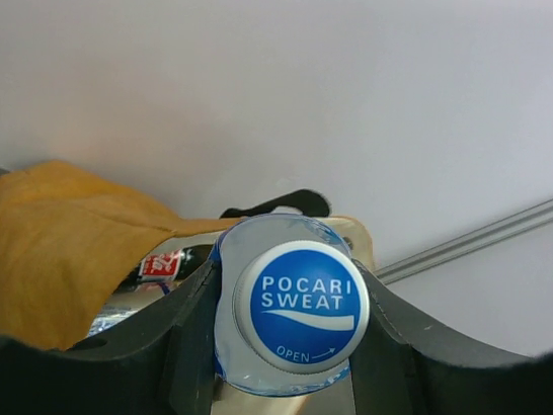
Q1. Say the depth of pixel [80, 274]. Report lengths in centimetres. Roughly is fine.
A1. 19 cm.

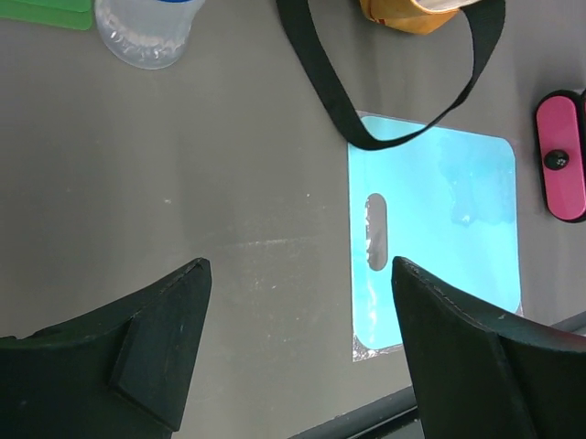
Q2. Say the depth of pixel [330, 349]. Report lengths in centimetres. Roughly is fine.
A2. 36 cm.

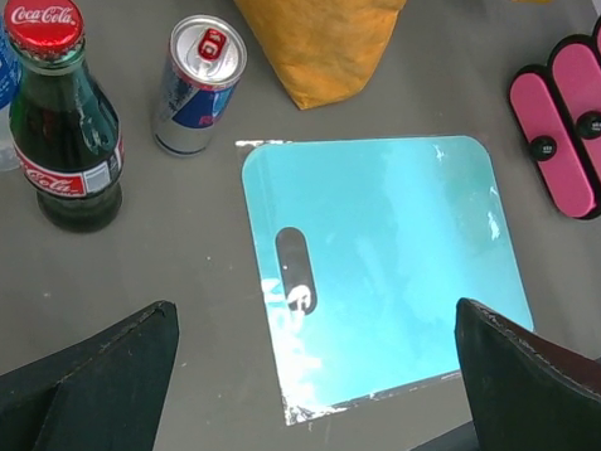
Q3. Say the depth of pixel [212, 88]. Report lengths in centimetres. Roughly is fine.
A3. 34 cm.

